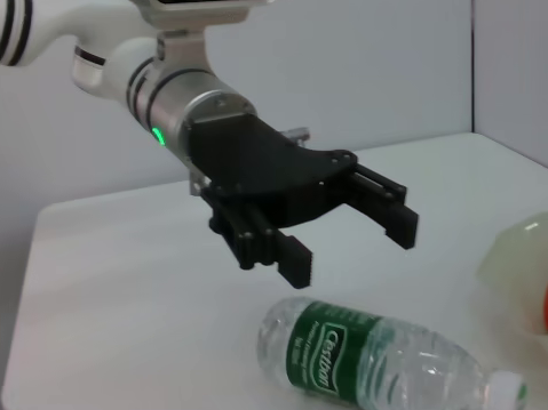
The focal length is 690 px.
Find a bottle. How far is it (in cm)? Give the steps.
Location: (388, 366)
Edge pixels: (259, 336), (524, 402)
Apparent size = √((524 − 259)² + (402 − 336)²) = 273 px
Physical size ≈ 17.8 cm
Distance from the camera = focal length × physical size ÷ apparent size = 690 × 17.8 ÷ 273 = 45.0 cm
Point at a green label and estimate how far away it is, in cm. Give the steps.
Location: (330, 334)
Edge pixels: (317, 392), (340, 307)
Apparent size = √((340 − 317)² + (392 − 307)²) = 88 px
Physical size ≈ 5.6 cm
Distance from the camera = focal length × physical size ÷ apparent size = 690 × 5.6 ÷ 88 = 43.9 cm
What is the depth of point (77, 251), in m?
0.72
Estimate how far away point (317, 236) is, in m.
0.72
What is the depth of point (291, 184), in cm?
37.0
